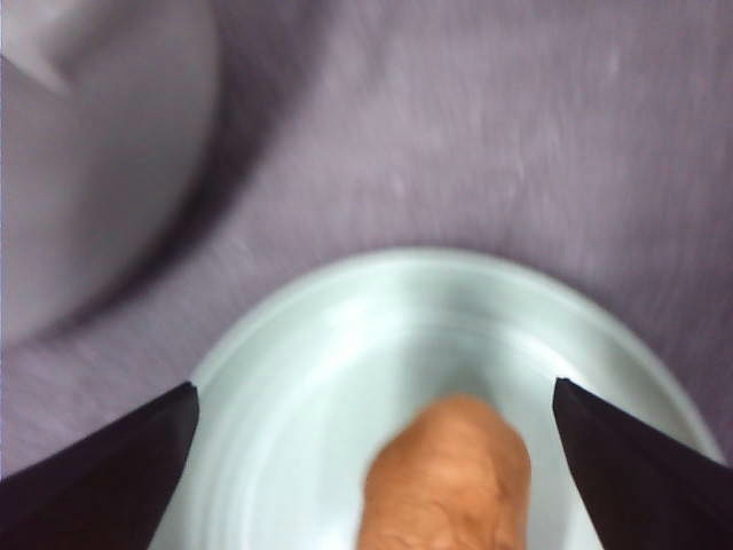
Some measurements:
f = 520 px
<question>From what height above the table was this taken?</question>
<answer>212 mm</answer>
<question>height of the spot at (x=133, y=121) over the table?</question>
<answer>69 mm</answer>
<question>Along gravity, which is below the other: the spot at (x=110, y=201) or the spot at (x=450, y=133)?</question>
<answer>the spot at (x=450, y=133)</answer>
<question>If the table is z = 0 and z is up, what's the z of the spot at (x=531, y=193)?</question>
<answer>0 mm</answer>
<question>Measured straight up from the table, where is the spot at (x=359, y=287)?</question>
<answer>21 mm</answer>
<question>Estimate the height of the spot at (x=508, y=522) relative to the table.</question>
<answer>53 mm</answer>
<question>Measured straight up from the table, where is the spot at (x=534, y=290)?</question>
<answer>25 mm</answer>
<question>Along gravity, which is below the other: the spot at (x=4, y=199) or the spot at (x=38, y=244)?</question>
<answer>the spot at (x=38, y=244)</answer>
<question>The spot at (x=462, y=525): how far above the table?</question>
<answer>58 mm</answer>
